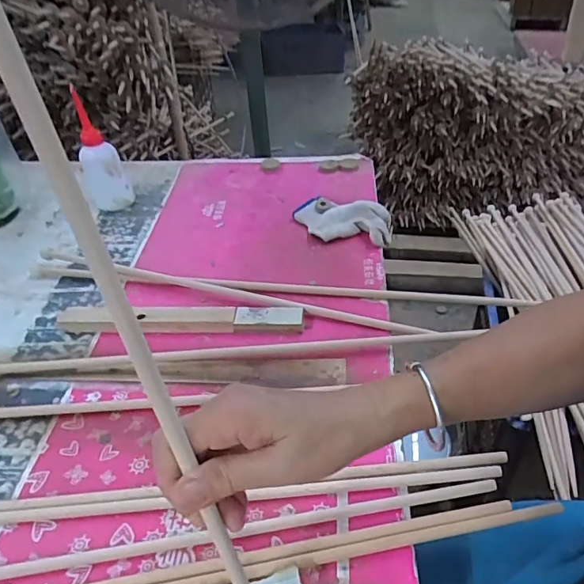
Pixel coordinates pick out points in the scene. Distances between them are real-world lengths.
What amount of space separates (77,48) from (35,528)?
115.8 cm

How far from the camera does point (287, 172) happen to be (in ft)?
3.012

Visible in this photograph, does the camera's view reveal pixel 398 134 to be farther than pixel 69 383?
Yes

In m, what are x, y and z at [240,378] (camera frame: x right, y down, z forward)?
(-0.055, 0.097, 0.540)

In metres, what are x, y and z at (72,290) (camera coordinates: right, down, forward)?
(-0.289, 0.002, 0.692)

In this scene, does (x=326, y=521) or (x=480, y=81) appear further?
(x=480, y=81)

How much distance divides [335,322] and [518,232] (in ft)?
2.308

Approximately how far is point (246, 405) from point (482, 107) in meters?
1.470

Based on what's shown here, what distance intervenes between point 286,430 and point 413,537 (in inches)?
7.30

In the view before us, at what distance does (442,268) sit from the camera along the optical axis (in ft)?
5.088

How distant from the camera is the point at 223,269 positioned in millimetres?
705

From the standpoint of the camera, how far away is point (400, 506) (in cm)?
39.7

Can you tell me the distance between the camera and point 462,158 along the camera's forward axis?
1601 mm

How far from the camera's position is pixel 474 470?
1.354ft

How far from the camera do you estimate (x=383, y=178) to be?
1.648 m

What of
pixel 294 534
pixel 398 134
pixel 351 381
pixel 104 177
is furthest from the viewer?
pixel 398 134

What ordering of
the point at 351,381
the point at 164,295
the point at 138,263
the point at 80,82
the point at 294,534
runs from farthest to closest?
the point at 80,82
the point at 138,263
the point at 164,295
the point at 351,381
the point at 294,534

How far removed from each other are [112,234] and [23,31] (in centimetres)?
74.6

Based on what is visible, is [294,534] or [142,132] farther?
[142,132]

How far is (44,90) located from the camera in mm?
1342

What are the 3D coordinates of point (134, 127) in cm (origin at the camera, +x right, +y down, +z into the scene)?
(-41.6, -43.6, 143.1)

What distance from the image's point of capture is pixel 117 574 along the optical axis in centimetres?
38.6

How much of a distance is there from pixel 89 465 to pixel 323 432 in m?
0.294
